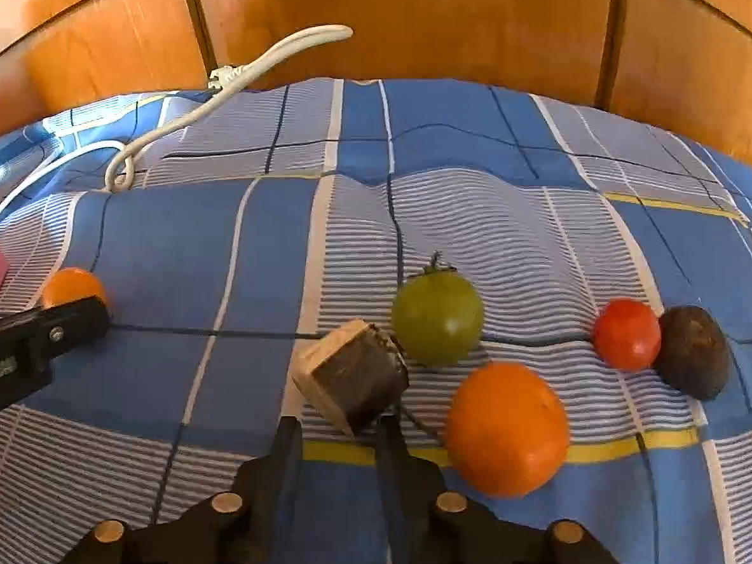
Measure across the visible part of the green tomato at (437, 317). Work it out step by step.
Actual size ≈ 3.3 cm
Opposite edges: (404, 284), (470, 350)
Size in pixels = √((470 − 404)² + (350 − 284)²) = 93 px
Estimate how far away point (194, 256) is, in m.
0.182
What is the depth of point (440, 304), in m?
0.125
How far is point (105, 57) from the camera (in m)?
0.279
